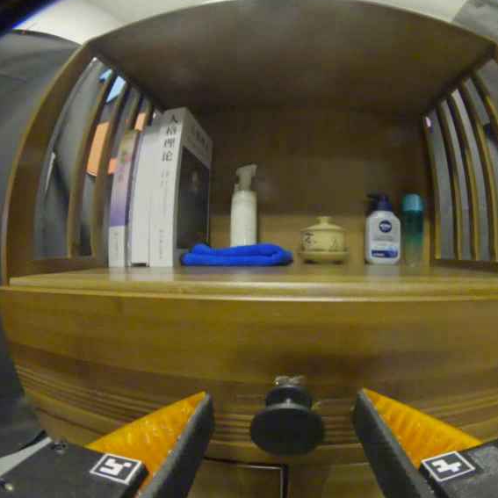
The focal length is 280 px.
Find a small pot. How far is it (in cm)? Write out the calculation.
Position in the image: (324, 235)
Endpoints: (300, 234), (344, 234)
Size in the image = 344 - 300 = 44 px
Actual size ≈ 6.7 cm
Depth = focal length * actual size / size in the image = 280 * 6.7 / 44 = 42.6 cm
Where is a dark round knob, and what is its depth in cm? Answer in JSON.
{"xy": [289, 431], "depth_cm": 10.5}
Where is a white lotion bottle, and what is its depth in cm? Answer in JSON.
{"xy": [241, 213], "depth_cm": 44.8}
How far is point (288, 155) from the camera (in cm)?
47.8
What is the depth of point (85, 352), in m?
0.16
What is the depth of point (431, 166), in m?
0.43
